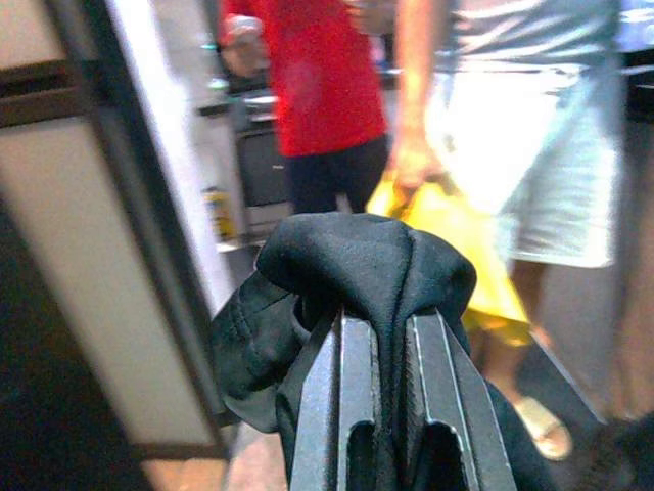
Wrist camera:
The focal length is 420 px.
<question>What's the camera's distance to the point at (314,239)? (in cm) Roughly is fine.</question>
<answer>approximately 9 cm</answer>
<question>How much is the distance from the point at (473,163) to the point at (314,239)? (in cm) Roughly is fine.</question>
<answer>approximately 77 cm</answer>
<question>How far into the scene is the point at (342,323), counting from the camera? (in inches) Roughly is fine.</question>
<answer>approximately 3 in</answer>
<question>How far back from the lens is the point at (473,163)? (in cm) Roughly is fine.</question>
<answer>approximately 79 cm</answer>
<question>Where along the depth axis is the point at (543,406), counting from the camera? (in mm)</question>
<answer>approximately 1108 mm</answer>
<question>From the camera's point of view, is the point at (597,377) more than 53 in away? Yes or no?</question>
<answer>no</answer>
